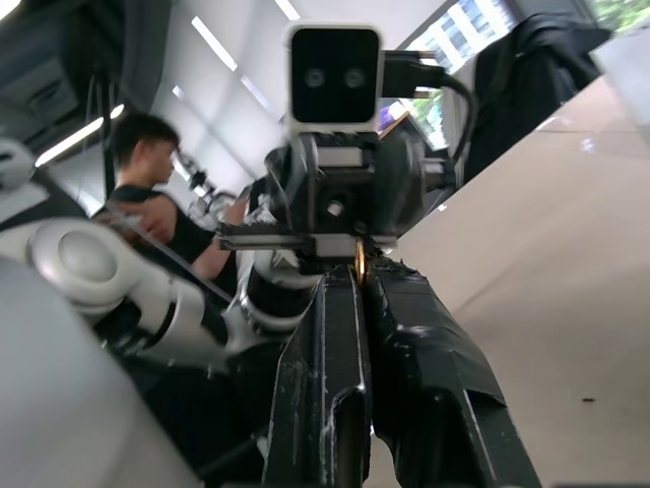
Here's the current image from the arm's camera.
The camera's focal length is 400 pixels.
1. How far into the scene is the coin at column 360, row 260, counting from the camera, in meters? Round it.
0.10
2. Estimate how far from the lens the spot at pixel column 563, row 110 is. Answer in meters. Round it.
0.57
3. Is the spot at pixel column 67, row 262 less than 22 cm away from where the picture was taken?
No
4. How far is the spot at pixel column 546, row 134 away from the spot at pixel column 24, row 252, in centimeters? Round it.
61
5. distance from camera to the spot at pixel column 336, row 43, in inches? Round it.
7
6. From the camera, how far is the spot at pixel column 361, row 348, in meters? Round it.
0.06
